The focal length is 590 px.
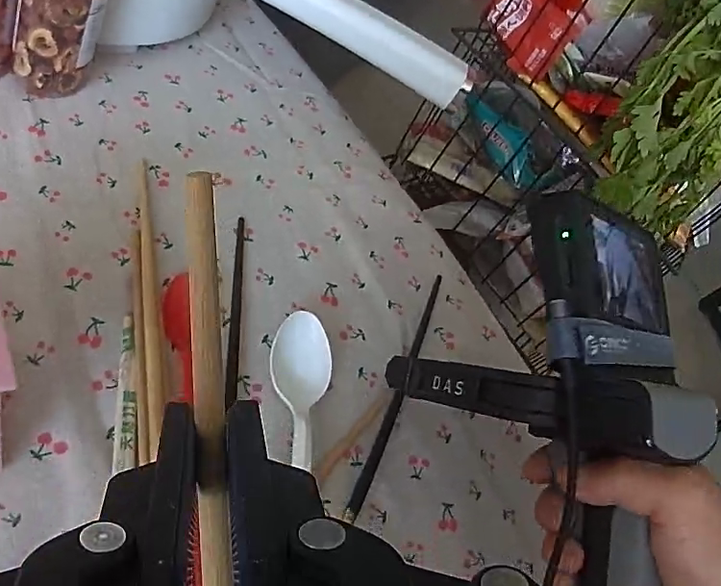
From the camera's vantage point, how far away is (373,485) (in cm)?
31.0

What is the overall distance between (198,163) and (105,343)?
159 mm

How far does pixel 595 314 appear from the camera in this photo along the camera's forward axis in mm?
234

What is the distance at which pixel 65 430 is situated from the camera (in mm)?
240

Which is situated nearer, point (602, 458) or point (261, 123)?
point (602, 458)

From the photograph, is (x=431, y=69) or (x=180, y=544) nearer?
(x=180, y=544)

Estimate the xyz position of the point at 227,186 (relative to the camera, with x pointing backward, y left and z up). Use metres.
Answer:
(-0.387, 0.089, 0.072)

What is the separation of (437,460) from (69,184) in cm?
27.6

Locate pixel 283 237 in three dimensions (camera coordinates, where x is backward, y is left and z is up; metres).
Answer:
(-0.386, 0.051, 0.037)

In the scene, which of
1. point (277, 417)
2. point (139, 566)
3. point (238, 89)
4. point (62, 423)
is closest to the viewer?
point (139, 566)

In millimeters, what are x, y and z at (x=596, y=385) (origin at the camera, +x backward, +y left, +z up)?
(-218, -94, -36)

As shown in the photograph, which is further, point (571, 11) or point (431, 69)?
point (571, 11)

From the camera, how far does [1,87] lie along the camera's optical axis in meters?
0.33

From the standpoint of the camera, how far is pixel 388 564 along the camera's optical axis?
0.236ft

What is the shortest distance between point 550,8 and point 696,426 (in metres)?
0.40

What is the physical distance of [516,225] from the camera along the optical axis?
566 millimetres

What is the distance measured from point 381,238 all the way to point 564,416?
0.24 meters

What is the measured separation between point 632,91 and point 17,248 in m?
0.41

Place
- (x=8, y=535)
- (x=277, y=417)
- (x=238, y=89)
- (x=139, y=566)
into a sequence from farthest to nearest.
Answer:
(x=238, y=89), (x=277, y=417), (x=8, y=535), (x=139, y=566)

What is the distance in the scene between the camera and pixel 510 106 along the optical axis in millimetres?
523

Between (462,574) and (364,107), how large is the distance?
98.6 cm

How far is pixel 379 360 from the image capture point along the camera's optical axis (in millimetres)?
363

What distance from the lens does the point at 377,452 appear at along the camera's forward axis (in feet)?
1.04
